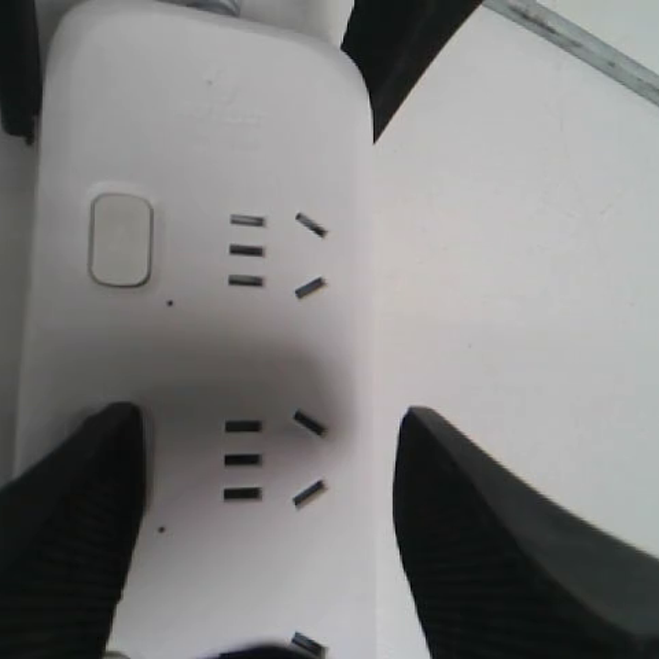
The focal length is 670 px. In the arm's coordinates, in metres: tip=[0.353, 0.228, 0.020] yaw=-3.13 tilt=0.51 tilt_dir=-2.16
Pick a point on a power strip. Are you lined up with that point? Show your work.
Power strip: at (199, 278)
Going straight down, the gripper lands at: (250, 479)
Error right in the image: about -0.010 m
Error up in the image: about 0.038 m
Image right, in the arm's axes = (cos(yaw), sin(yaw)) = (cos(-3.13), sin(-3.13)) = (-1.000, -0.012)
Image up, in the arm's axes = (-sin(yaw), cos(yaw)) = (0.012, -1.000)
Move = error right * image right + error up * image up = -0.010 * (-1.000, -0.012) + 0.038 * (0.012, -1.000) = (0.010, -0.038) m
New position = tip + move = (0.353, 0.228) + (0.010, -0.038) = (0.363, 0.190) m
Distance to move = sqrt(0.010^2 + (-0.038)^2) = 0.039 m
Lined up (within 0.02 m)? 0.039 >= 0.02, so no
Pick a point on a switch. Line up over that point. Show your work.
Switch: at (120, 216)
Going straight down, the gripper lands at: (250, 479)
Error right in the image: about -0.025 m
Error up in the image: about 0.049 m
Image right, in the arm's axes = (cos(yaw), sin(yaw)) = (cos(-3.13), sin(-3.13)) = (-1.000, -0.012)
Image up, in the arm's axes = (-sin(yaw), cos(yaw)) = (0.012, -1.000)
Move = error right * image right + error up * image up = -0.025 * (-1.000, -0.012) + 0.049 * (0.012, -1.000) = (0.026, -0.049) m
New position = tip + move = (0.353, 0.228) + (0.026, -0.049) = (0.379, 0.179) m
Distance to move = sqrt(0.026^2 + (-0.049)^2) = 0.055 m
Lined up before moving (within 0.02 m)? 0.055 >= 0.02, so no
